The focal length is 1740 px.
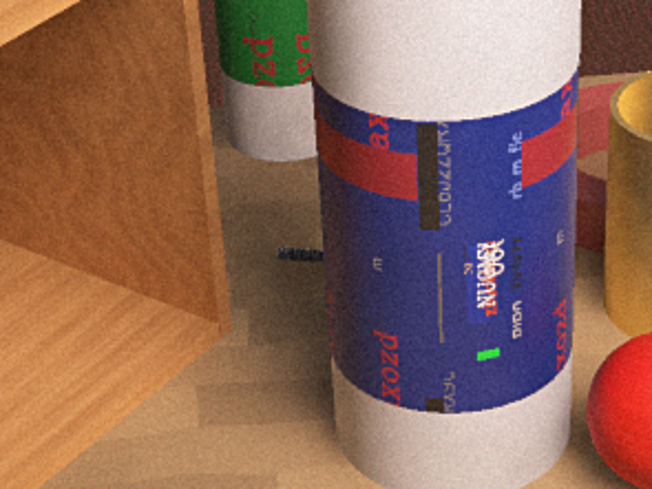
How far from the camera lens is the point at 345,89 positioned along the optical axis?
549 millimetres

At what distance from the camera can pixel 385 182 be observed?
55.7 centimetres

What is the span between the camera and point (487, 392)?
0.60 metres

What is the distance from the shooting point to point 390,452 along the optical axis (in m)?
0.62

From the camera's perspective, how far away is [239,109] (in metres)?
0.83

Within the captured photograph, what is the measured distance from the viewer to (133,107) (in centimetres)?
67.6

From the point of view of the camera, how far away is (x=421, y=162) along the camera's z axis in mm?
548

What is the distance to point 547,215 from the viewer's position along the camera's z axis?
0.57 meters
